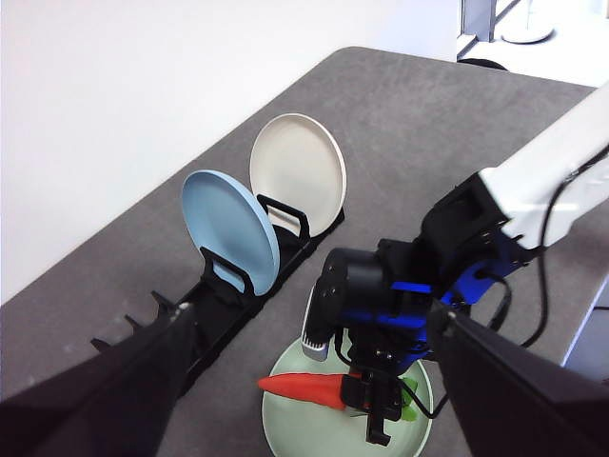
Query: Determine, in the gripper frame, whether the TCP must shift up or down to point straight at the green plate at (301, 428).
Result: down
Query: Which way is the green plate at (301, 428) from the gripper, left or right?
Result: left
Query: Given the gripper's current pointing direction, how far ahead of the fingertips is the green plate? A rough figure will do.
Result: approx. 293 millimeters
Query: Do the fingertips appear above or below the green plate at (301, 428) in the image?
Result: above
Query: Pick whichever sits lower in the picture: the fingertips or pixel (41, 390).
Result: pixel (41, 390)
